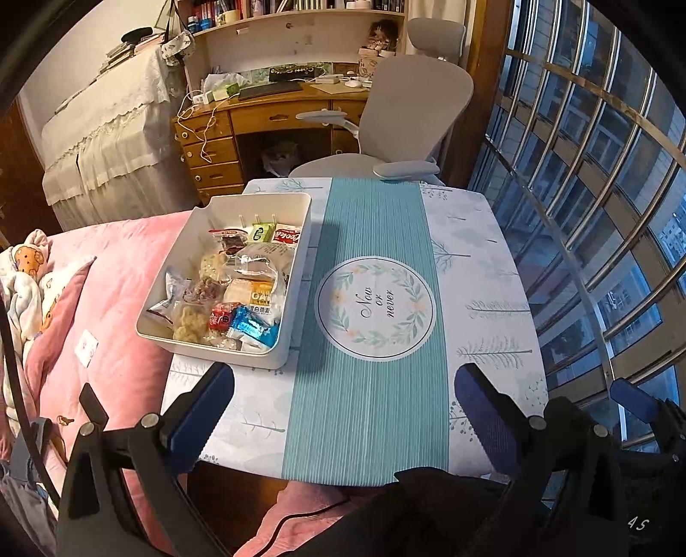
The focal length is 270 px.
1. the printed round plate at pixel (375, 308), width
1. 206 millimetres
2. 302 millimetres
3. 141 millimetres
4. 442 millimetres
1
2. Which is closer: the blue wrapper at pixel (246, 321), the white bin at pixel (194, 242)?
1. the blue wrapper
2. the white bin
1
